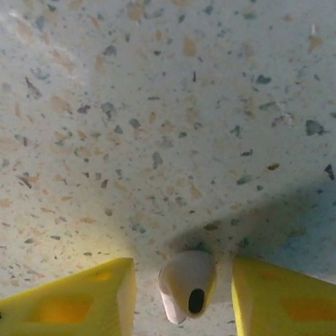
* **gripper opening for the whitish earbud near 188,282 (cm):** 1.4
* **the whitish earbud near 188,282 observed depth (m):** 0.084
